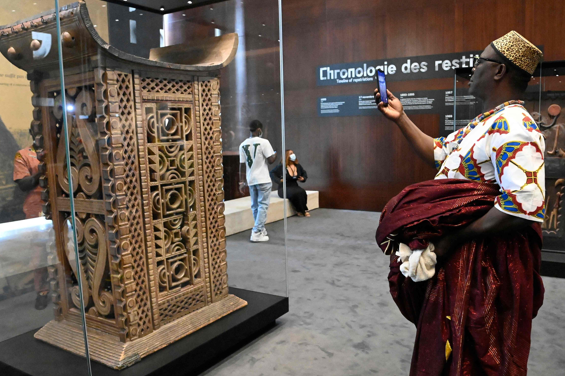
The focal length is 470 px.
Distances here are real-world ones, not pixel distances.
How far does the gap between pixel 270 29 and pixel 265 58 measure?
200 millimetres

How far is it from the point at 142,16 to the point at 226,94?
686 millimetres

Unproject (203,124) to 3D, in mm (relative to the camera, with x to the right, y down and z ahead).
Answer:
(-491, -391, 2928)

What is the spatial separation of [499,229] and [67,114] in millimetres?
1963

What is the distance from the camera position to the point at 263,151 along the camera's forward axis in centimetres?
341

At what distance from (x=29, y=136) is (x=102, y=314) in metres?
0.99

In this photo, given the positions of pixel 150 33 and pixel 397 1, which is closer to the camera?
pixel 150 33

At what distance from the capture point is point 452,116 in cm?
695

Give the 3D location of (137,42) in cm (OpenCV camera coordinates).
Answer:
(-85, -85, 278)

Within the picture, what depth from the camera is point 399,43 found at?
7468 mm

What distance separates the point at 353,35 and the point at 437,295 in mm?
6987

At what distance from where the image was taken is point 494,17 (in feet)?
21.8

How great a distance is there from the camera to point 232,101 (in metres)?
3.25

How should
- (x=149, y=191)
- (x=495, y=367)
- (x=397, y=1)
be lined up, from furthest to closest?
(x=397, y=1)
(x=149, y=191)
(x=495, y=367)

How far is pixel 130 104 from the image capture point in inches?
96.9

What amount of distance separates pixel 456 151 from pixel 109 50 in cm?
167

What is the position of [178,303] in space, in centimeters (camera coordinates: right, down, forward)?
(-62, 70, 279)

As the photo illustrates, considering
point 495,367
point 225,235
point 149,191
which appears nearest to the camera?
point 495,367

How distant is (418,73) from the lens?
23.9 ft

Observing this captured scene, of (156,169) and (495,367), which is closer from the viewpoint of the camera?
(495,367)

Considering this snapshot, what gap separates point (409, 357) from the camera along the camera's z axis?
2.85 metres

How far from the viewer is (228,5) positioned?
3210 mm

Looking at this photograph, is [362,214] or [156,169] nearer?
[156,169]
